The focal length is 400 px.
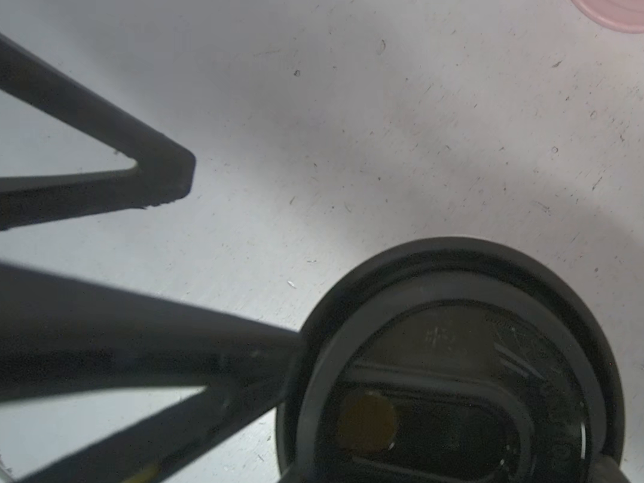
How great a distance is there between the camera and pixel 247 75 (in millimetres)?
249

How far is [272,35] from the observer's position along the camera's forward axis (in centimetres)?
24.8

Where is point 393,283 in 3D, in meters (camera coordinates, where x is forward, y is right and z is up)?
(0.095, 0.018, -0.010)

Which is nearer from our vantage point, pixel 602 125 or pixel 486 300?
pixel 486 300

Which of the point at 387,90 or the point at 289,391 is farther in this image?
the point at 387,90

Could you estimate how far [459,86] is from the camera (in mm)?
218

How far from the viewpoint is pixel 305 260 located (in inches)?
8.96

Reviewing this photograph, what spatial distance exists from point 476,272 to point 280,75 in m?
0.188

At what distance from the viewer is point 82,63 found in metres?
0.273

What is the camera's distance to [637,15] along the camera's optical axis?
0.183 m

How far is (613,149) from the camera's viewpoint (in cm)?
19.2

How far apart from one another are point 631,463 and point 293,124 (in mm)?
249

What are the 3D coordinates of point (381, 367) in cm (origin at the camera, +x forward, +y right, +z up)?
(9.1, 1.4, -2.7)

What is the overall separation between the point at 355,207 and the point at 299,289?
0.051m

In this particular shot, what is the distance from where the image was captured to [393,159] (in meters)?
0.222

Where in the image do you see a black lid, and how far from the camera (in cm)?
(449, 352), 8.7 cm

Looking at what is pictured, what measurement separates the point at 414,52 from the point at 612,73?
4.50 inches

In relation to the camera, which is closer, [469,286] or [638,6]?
[469,286]
